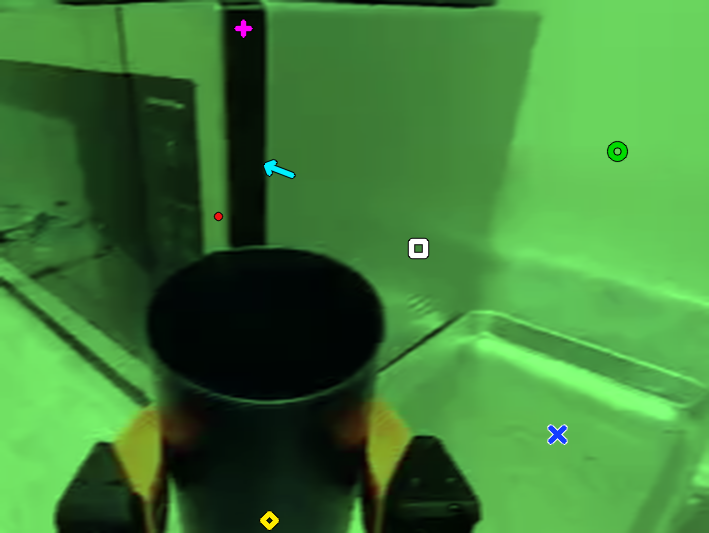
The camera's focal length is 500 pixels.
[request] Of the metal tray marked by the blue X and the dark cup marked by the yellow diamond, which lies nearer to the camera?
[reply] dark cup
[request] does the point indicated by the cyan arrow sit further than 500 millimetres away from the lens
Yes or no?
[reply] no
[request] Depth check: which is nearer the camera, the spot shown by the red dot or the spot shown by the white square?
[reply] spot shown by the red dot
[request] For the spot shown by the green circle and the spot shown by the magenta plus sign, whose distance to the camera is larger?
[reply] spot shown by the green circle
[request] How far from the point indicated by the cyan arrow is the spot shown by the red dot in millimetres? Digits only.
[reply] 38
